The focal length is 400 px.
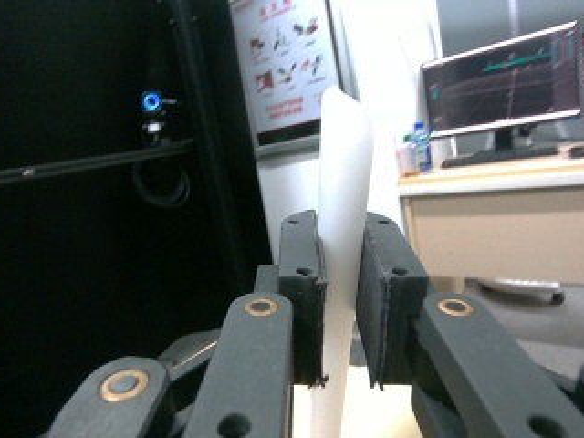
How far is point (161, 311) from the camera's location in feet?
5.417

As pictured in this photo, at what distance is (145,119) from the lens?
1594 millimetres

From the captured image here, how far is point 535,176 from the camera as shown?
1.235 meters

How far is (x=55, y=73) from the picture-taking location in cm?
136.8

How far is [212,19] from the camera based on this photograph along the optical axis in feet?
5.512

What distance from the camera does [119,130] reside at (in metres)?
1.524

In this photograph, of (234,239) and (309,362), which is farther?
(234,239)

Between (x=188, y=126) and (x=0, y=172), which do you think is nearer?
(x=0, y=172)

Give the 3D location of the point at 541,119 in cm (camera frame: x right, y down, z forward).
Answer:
(98.2, -39.2, 152.8)

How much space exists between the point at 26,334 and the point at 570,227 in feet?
5.833

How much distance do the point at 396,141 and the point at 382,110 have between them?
0.448 feet

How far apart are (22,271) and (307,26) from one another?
1.341 meters

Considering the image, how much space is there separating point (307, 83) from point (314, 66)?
0.075 meters

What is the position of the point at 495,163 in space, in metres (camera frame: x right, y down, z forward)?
(0.785, -0.215, 1.504)

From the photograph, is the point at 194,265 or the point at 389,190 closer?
the point at 389,190

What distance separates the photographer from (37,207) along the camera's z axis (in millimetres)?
1324

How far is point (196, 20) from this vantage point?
1669 millimetres

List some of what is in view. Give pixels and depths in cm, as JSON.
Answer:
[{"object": "wall poster", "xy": [287, 61], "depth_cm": 166.8}, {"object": "desk", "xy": [544, 214], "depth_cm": 126.9}, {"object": "white utensil", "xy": [340, 227], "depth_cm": 9.3}]
